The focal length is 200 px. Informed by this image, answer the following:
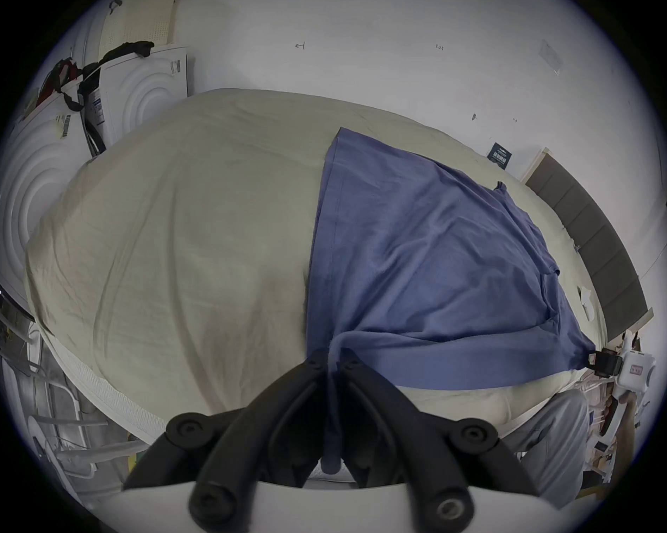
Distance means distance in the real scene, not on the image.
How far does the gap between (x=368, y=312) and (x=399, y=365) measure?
50 mm

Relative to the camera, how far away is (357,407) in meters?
0.07

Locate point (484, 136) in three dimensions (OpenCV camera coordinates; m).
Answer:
(0.890, -0.772, 0.787)

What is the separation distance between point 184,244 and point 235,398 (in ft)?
0.49

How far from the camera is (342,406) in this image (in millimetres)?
80

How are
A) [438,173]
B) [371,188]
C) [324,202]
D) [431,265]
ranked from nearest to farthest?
[431,265] < [324,202] < [371,188] < [438,173]

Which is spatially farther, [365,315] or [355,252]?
[355,252]

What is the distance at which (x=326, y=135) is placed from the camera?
1.161ft

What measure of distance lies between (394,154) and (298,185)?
0.693 feet

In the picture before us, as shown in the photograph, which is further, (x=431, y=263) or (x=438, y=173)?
(x=438, y=173)

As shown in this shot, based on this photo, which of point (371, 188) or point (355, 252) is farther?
point (371, 188)

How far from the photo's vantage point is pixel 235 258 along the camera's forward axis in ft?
0.55

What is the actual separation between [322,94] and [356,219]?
38.92 inches

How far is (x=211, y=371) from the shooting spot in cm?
11.5

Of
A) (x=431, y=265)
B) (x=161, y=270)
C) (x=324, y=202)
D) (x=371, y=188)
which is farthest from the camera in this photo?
(x=371, y=188)

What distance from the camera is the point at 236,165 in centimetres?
24.4

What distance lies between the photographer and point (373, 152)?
0.31 m

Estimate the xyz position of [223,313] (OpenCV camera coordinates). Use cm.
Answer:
(-8.7, 3.7, 14.0)

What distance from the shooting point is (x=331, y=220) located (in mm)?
210

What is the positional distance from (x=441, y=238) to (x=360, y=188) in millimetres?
123

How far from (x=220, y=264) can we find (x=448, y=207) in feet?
1.00

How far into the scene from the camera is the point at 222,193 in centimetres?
20.9

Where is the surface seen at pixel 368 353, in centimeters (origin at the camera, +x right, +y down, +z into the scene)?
(2.5, 6.3, 13.6)
